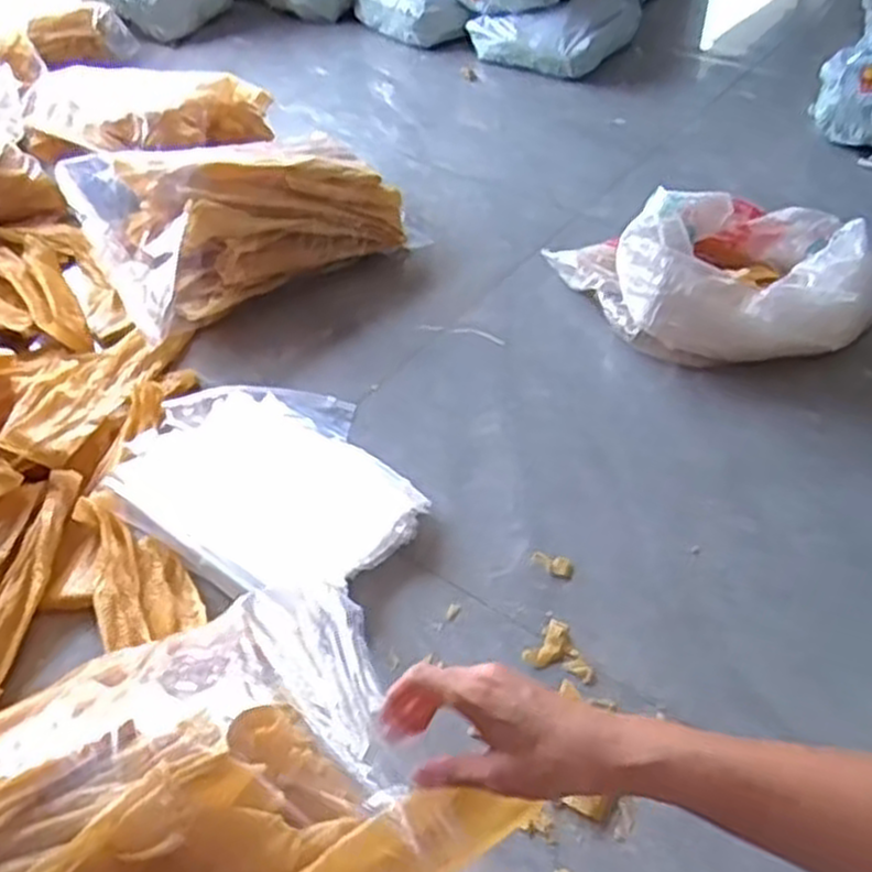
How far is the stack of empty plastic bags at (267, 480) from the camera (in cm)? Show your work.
Edges: (112, 492), (421, 492)
Actual span ≈ 39.0 cm
Apparent span = 421 - 112 = 309 px
Focal length ≈ 870 px
Distance = focal length × actual span / apparent span = 870 × 39.0 / 309 = 109.8 cm
